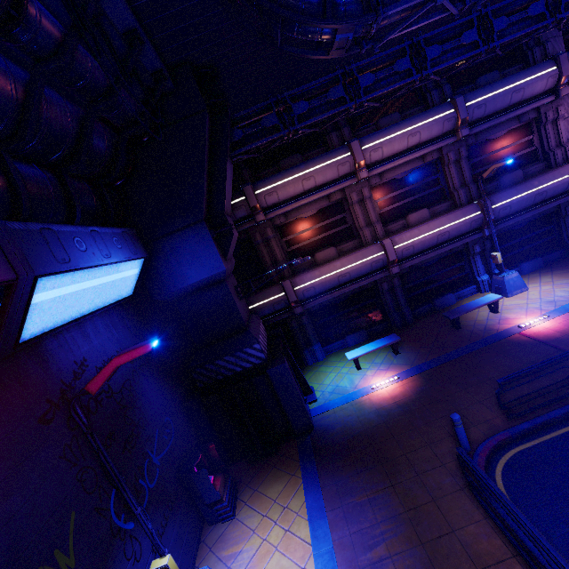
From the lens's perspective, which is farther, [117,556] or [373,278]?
[373,278]

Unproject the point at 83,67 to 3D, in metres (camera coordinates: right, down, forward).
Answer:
(-3.91, -4.22, 5.52)

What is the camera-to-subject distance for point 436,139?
1310cm

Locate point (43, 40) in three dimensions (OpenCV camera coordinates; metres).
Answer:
(-3.91, -3.96, 4.61)

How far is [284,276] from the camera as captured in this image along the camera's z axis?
1400cm

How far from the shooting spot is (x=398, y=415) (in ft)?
30.7

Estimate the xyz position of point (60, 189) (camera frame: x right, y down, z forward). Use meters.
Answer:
(-5.15, -2.18, 6.55)

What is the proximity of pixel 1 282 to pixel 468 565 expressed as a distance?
30.6 feet

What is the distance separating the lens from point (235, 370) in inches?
407

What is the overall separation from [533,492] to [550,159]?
1524cm

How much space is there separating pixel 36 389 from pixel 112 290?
3.30 metres

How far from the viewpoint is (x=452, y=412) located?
28.4 ft

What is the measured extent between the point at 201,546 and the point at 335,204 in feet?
45.0

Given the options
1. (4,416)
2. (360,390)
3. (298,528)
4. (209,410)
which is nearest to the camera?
(4,416)

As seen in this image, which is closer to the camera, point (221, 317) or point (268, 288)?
point (221, 317)

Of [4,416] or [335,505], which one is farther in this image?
[335,505]

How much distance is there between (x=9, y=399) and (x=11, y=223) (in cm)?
291

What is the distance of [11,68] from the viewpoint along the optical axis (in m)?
4.85

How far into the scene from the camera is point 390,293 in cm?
1475

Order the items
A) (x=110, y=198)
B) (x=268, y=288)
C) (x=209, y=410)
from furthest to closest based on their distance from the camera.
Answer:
(x=268, y=288)
(x=209, y=410)
(x=110, y=198)

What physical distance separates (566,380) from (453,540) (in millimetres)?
5766

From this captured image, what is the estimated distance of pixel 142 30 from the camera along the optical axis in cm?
666

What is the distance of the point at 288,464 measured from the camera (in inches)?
363
